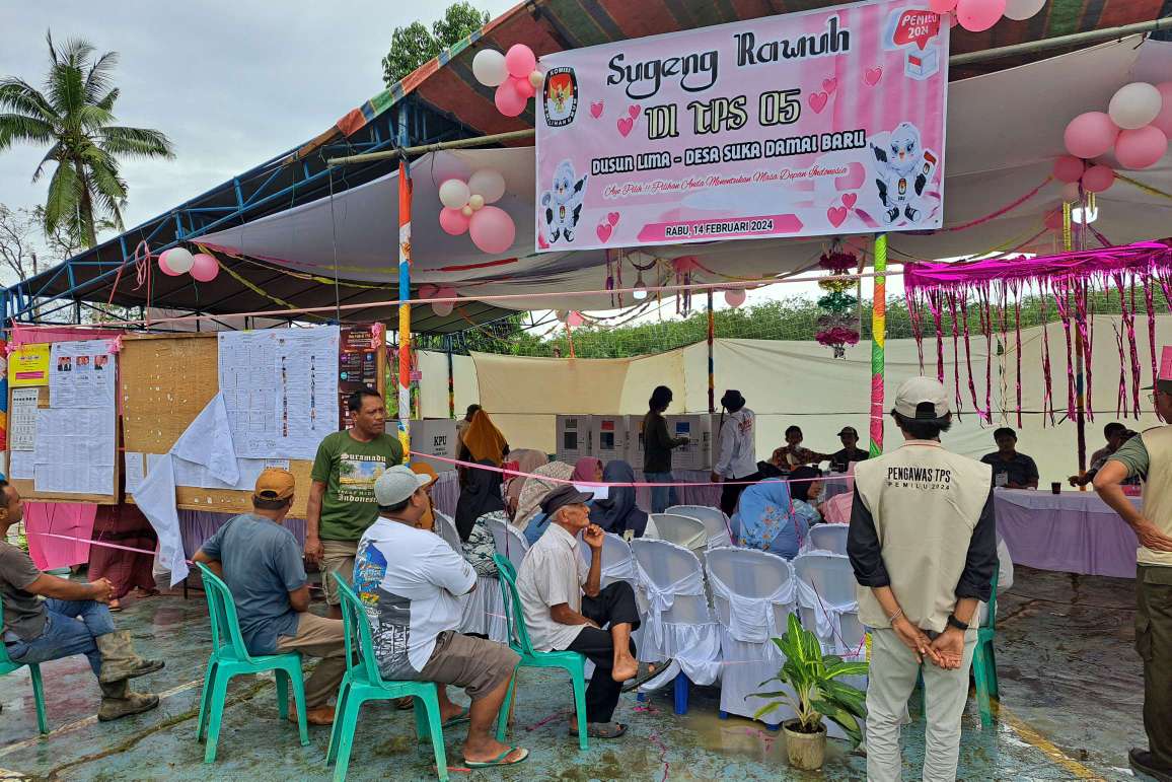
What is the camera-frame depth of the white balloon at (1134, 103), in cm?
372.3
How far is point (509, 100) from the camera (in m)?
4.297
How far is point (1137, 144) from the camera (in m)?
3.854
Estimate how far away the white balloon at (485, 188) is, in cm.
487.9
